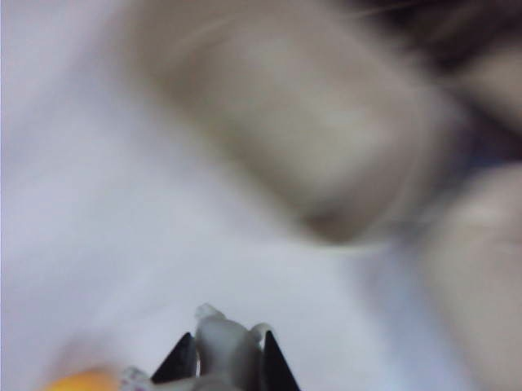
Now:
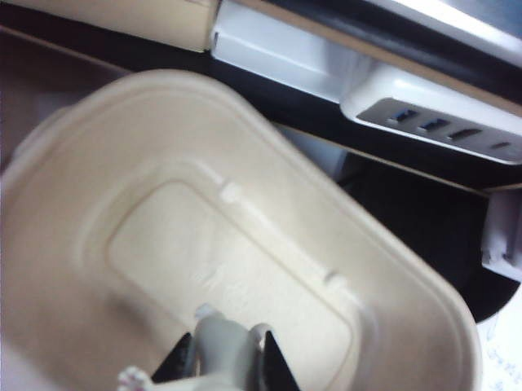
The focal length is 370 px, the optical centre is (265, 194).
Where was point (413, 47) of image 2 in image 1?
out of view
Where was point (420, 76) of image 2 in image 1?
out of view
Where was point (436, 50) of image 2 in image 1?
out of view
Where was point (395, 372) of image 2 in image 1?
out of view
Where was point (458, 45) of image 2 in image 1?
out of view
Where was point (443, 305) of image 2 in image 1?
out of view
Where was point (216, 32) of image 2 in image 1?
out of view
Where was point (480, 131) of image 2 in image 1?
out of view
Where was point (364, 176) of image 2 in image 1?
out of view
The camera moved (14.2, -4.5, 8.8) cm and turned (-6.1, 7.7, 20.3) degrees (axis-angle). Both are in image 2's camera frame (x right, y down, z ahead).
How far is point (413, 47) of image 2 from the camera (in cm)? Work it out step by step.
In image 1: out of view, so can't triangulate
Estimated depth ≈ 9.2 cm
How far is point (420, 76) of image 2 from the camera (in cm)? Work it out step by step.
In image 1: out of view, so can't triangulate
Estimated depth ≈ 10.2 cm
